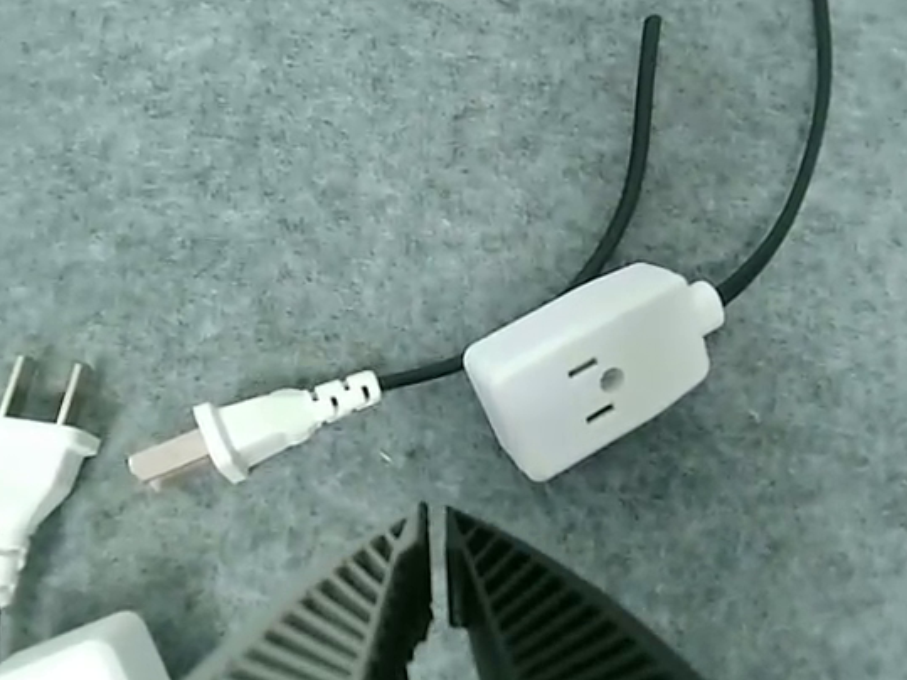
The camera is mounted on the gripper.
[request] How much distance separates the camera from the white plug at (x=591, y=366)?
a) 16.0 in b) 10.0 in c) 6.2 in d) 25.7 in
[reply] c
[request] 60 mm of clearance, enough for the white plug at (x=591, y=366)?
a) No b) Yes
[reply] b
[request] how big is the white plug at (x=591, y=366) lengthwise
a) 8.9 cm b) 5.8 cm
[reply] b
